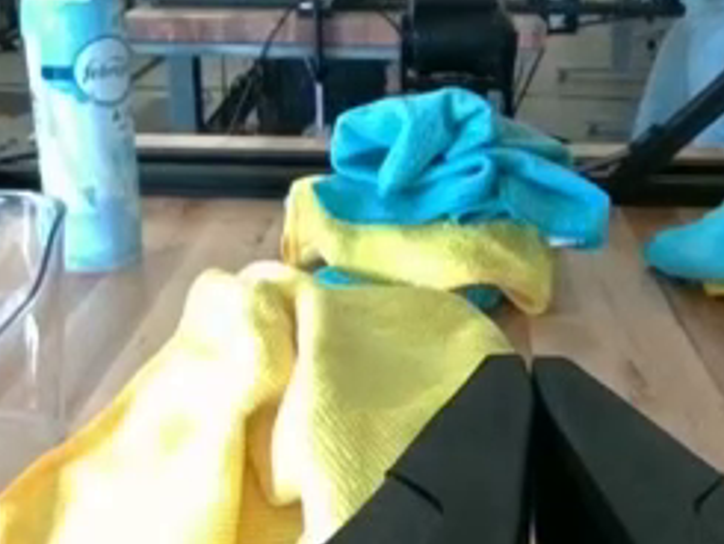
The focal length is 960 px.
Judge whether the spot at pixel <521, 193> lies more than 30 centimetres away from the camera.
yes
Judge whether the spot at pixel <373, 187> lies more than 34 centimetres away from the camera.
yes
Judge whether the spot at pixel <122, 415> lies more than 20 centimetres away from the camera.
yes
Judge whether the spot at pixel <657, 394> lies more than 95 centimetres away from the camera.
no
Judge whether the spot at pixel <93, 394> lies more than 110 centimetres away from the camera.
no
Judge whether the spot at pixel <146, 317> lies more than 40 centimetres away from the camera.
yes
